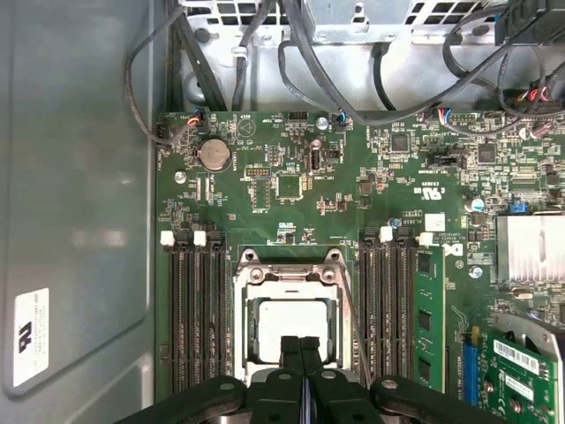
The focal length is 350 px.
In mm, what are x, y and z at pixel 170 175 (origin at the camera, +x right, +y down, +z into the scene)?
(-73, -27, 233)

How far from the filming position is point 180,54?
250 mm

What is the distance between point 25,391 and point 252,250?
0.136 m

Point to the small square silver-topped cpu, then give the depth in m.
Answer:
(291, 321), 0.221 m

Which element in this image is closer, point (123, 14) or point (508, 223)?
point (123, 14)

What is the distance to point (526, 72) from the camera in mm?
246

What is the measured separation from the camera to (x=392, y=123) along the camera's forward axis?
23.3cm

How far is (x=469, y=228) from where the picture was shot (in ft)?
0.754

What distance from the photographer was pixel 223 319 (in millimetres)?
227

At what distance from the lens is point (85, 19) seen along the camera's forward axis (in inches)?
6.14

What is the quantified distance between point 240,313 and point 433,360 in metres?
0.120

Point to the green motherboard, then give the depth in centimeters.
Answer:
[291, 182], 23.2 centimeters

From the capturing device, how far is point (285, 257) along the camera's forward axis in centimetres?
23.0

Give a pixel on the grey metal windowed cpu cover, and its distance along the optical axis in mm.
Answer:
(288,275), 224 mm

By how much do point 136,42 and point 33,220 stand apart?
13.6 cm

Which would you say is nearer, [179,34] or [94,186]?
[94,186]

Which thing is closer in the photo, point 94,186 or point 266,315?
point 94,186

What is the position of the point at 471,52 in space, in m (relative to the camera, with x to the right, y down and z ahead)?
(0.138, -0.117, 0.249)

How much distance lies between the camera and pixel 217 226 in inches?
9.13

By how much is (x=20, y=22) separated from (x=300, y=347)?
0.504 ft
